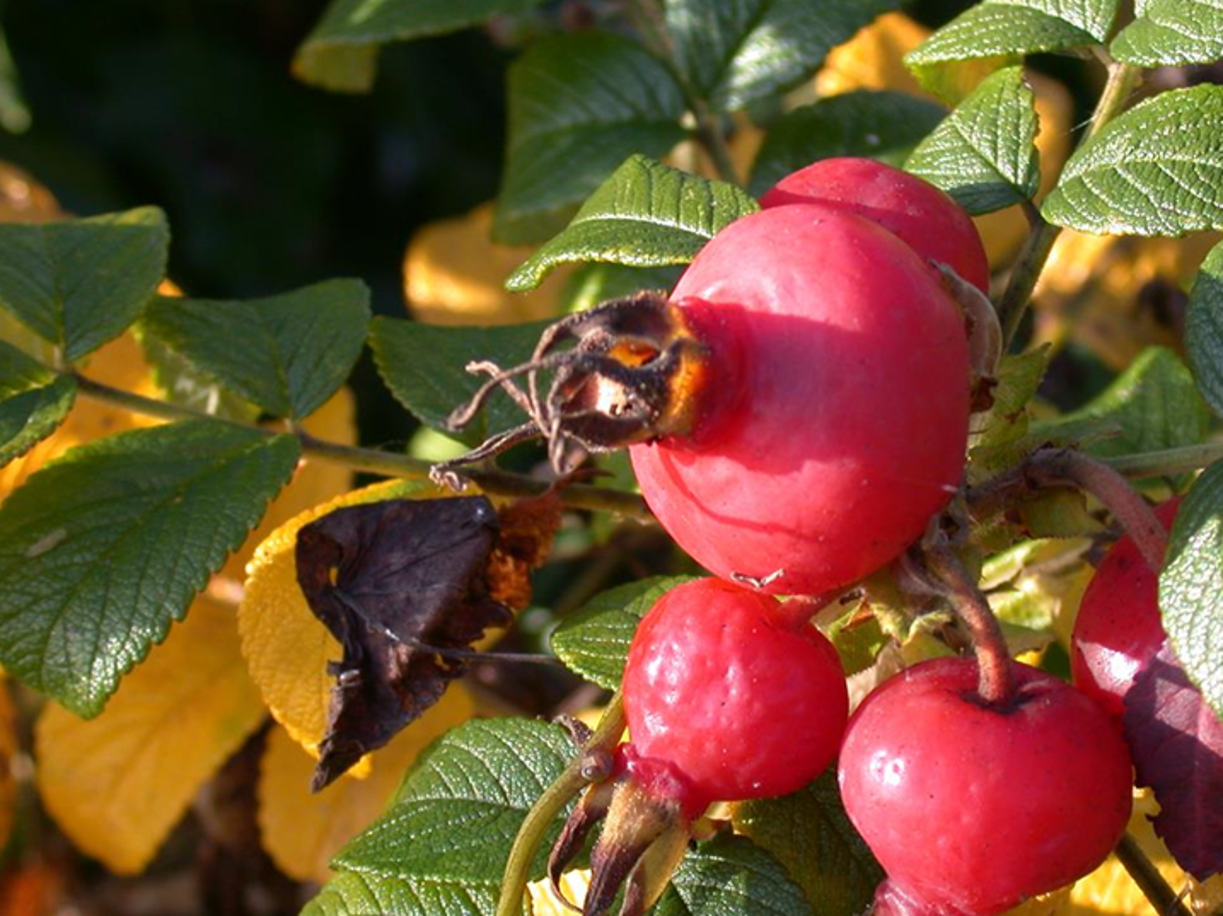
- What is the depth value of the red fruit at (812, 403)? In cm, please. Leave out the unit.
= 17
- What distance separates the small red rose hip at (892, 210) from the camera? In cm, please. Leave out the unit.
= 19
